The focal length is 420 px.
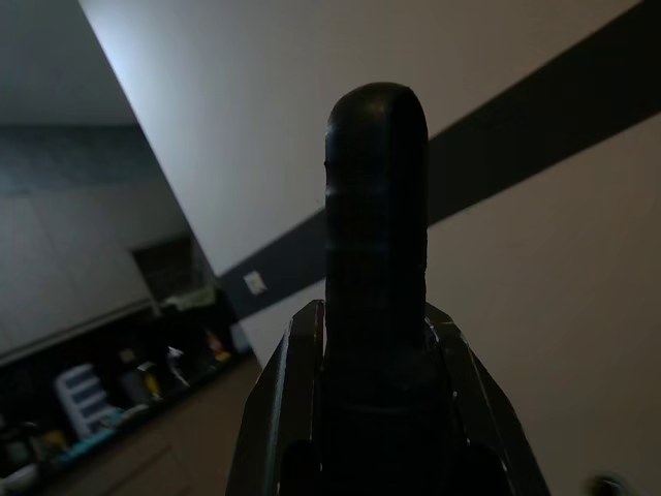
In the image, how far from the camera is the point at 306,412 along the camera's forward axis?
6.9 cm

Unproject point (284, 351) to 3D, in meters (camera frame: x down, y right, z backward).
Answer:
(0.020, -0.010, -0.083)

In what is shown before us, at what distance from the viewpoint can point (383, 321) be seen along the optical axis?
7.6 centimetres

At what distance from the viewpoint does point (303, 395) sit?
72 mm

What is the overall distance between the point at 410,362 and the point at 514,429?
0.065ft

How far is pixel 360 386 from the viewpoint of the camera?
2.97 inches

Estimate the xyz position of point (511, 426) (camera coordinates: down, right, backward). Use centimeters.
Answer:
(2.9, 2.9, -6.9)

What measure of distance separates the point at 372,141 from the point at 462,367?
0.148ft

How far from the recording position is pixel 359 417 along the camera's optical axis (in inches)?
2.95

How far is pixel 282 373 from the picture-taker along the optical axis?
3.02 inches

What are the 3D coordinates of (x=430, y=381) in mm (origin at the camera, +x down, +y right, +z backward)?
(24, 17, -75)

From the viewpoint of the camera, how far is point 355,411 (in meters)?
0.075

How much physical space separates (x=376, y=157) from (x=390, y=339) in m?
0.032

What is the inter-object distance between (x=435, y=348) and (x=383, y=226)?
0.027 meters

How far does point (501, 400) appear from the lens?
74 millimetres

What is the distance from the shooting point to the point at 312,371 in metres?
0.077
